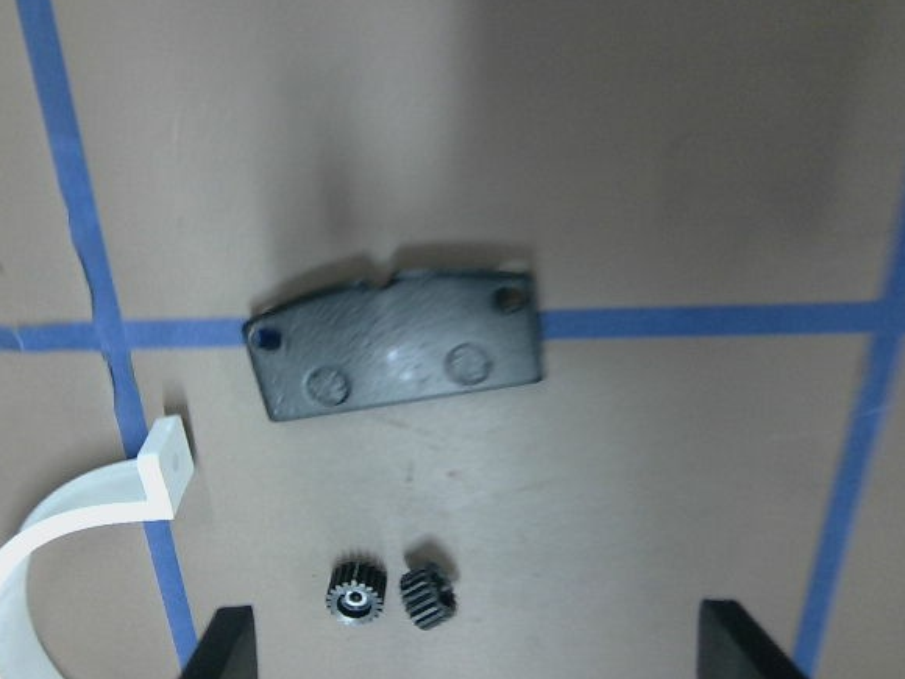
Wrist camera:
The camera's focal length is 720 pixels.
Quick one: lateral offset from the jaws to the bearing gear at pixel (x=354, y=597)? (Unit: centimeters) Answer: Left: 3.6cm.
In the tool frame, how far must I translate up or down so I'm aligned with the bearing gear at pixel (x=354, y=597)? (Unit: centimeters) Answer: Down: 4.3cm.
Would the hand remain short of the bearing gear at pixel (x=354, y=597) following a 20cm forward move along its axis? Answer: No.
